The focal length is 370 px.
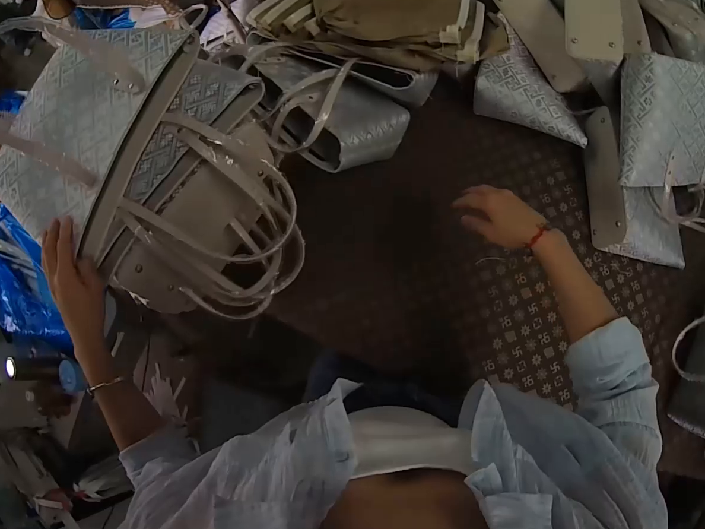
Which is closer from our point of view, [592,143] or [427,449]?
[427,449]

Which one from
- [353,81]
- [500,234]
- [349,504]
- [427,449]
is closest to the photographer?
[349,504]

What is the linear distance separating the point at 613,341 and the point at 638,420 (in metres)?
0.092

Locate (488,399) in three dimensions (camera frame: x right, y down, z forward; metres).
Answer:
(0.129, 0.132, 0.318)

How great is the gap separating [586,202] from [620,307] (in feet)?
0.814

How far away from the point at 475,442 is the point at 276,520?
0.174m

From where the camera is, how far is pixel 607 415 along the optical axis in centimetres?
26.6

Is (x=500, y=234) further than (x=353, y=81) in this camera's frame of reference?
No

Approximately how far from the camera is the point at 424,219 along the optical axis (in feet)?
2.380

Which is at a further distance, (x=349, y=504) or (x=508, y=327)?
(x=508, y=327)

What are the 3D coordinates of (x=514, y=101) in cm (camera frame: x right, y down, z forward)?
(32.3, -32.1, 62.6)

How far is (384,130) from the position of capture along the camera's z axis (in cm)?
61.8

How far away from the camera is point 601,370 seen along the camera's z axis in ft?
1.017

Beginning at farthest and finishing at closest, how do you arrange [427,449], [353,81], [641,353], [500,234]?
[353,81], [500,234], [641,353], [427,449]

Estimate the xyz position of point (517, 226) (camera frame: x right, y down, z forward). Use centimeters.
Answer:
(20.2, -4.4, 41.5)

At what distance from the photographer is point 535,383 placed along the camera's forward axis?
2.119ft

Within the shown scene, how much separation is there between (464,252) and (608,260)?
1.124ft

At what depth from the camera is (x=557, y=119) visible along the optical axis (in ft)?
2.012

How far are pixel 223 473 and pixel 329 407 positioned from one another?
117 millimetres

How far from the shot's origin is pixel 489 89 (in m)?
0.633

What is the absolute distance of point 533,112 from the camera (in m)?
0.624

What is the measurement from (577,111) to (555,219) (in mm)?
259

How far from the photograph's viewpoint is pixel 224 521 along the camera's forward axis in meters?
0.197
